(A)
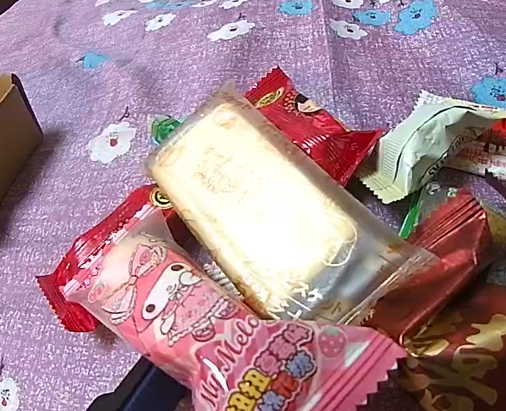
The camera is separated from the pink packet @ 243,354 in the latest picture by 75mm.
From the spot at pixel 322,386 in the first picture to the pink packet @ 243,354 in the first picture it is 16mm.
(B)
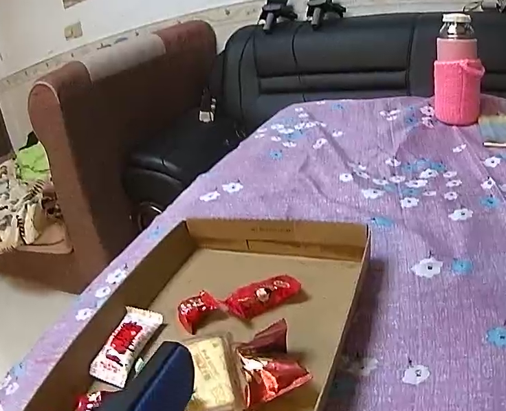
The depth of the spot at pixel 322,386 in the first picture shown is 71mm.
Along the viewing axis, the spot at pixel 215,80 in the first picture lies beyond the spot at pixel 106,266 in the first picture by 87mm.
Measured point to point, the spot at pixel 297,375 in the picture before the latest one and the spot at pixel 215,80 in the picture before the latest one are 157mm apart.
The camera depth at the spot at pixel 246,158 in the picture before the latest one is 123mm.
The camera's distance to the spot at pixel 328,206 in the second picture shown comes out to 477mm.
